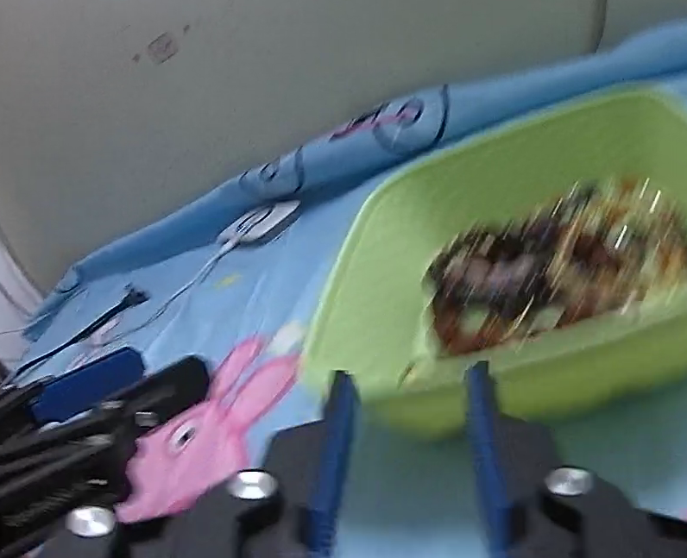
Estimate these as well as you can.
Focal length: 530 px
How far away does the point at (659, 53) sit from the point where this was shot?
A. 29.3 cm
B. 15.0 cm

A.

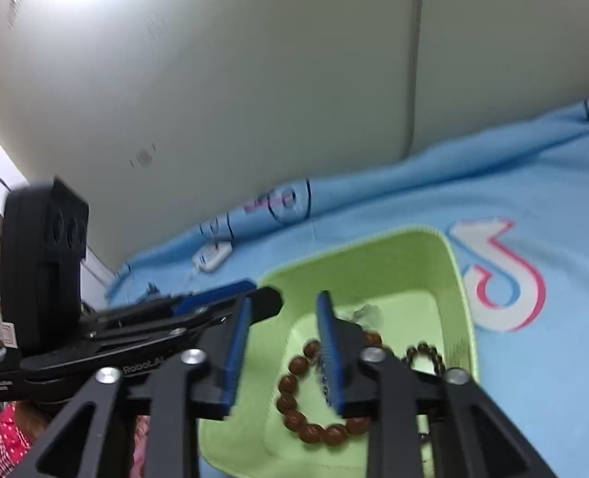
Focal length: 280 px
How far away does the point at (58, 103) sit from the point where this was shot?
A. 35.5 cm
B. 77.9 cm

A.

